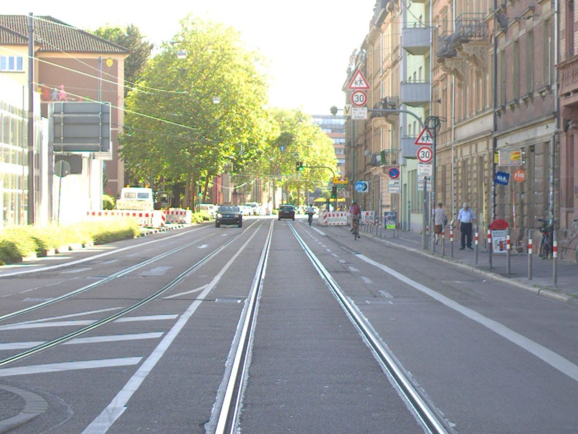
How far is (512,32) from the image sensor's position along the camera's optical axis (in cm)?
5709

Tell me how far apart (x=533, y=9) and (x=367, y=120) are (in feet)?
27.1

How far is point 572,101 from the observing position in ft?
148

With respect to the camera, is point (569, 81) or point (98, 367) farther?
point (569, 81)

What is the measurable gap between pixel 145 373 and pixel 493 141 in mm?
50128

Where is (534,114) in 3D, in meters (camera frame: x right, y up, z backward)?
(7.93, 3.29, -52.59)

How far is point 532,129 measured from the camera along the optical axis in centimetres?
5285

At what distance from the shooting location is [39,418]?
36.7 feet

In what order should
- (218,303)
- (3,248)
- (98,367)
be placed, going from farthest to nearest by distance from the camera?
(3,248), (218,303), (98,367)

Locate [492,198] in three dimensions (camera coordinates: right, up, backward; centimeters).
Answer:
(792, 71, -6335)

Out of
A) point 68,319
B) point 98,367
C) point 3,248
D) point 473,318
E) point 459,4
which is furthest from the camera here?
point 459,4

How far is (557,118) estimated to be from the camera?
157 feet

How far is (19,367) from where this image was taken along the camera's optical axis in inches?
575

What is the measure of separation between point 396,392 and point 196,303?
10621 mm

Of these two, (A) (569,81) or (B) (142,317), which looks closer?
(B) (142,317)

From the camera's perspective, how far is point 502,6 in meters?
60.5

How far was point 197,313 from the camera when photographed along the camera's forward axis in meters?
21.5

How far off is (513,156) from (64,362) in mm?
41088

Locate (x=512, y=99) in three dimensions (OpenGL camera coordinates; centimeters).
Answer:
(793, 413, -5764)

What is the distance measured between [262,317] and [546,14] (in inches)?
1202

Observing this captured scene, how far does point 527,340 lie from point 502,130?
41619 millimetres

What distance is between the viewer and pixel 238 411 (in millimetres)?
11663

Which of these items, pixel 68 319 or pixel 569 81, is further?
pixel 569 81
